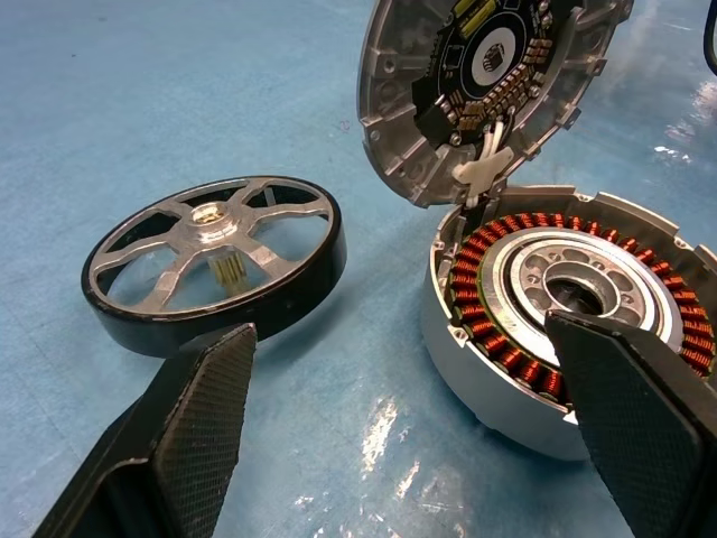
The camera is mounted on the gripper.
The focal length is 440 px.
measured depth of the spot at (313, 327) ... 153 mm.
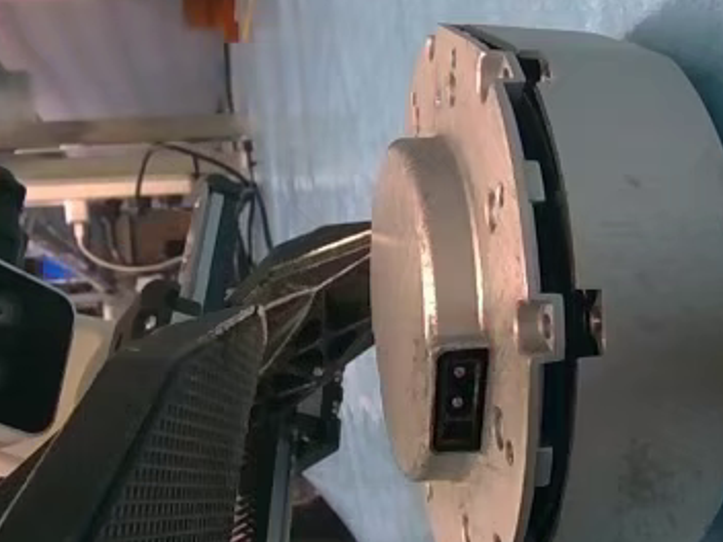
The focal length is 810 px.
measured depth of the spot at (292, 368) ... 199 mm.
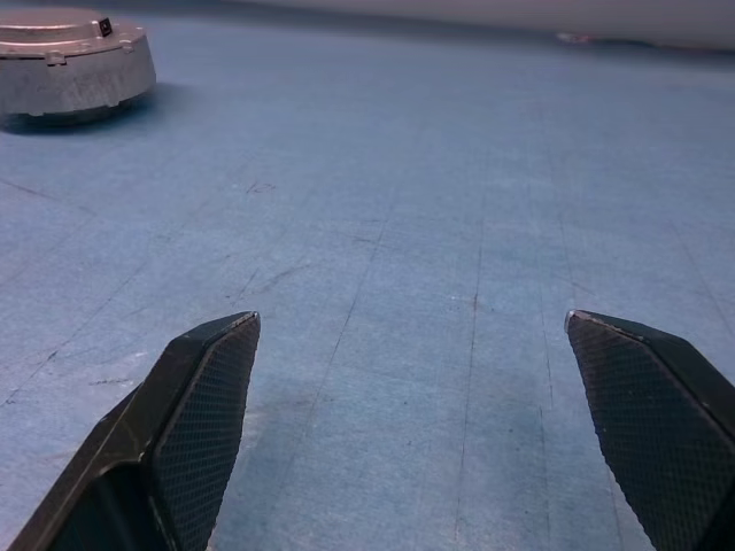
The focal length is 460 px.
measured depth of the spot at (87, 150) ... 235 mm.
